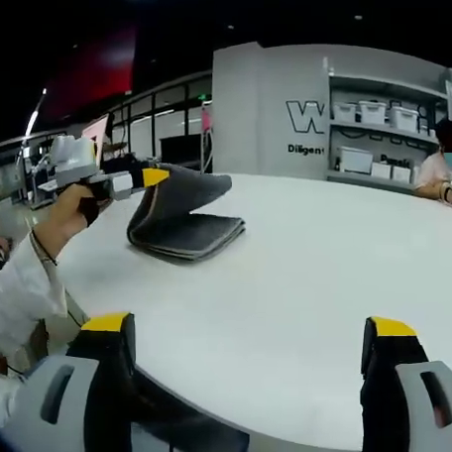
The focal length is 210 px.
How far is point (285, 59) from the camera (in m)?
2.277
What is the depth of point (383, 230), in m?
0.464
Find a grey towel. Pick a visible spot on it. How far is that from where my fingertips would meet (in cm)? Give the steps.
Where the fingertips would meet: pixel (260, 308), depth ≈ 12.8 cm
Grey towel: pixel (163, 228), depth ≈ 41.0 cm
Forward = object depth - fingertip depth = 41.0 - 12.8 = 28.2 cm
Right of the fingertips ≈ -17.5 cm
Down from the fingertips ≈ -4.4 cm
Distance = √(forward² + right² + down²) = √(28.2² + (-17.5)² + (-4.4)²) = 33.5 cm
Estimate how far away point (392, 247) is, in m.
0.374
